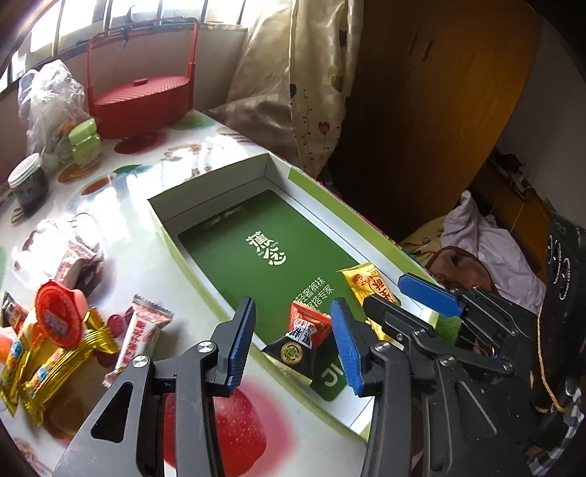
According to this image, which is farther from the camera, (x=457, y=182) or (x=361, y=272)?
(x=457, y=182)

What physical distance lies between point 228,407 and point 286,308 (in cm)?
8.9

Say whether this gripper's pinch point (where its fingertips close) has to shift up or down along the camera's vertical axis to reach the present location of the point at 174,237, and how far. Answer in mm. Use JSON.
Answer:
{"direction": "up", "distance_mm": 43}

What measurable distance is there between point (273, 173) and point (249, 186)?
0.03 meters

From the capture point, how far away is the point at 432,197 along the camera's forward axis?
2.508ft

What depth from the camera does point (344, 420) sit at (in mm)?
124

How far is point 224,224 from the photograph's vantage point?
210mm

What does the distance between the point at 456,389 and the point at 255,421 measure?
0.12 meters

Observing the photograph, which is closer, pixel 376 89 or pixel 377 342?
pixel 377 342

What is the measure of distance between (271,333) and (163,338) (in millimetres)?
82

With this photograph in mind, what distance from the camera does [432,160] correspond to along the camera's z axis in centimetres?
68.6

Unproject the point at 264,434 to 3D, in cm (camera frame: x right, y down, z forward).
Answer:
(-1.8, 12.6, 11.1)

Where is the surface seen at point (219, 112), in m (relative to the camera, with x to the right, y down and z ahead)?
(-0.211, -0.393, 0.556)

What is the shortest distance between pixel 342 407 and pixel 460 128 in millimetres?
883

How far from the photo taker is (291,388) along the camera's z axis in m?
0.13

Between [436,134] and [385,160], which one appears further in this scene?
[385,160]

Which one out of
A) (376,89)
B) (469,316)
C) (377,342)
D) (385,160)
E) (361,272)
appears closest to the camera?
(377,342)

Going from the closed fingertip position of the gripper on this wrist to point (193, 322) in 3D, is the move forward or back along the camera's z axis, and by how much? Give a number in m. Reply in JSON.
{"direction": "forward", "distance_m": 0.020}

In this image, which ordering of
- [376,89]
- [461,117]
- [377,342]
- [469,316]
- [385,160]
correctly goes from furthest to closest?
[385,160] > [376,89] > [461,117] > [469,316] > [377,342]

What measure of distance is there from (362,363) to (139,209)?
0.797 feet

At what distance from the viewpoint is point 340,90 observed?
51.9 cm

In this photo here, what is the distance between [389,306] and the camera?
131 millimetres

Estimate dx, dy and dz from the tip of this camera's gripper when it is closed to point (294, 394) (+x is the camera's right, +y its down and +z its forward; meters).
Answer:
(0.003, 0.069, 0.003)

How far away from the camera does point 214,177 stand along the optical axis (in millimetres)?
210

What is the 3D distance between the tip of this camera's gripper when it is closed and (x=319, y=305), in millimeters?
57

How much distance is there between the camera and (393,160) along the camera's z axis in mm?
788

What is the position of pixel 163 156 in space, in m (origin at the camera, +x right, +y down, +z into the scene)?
(-0.180, -0.127, 0.265)
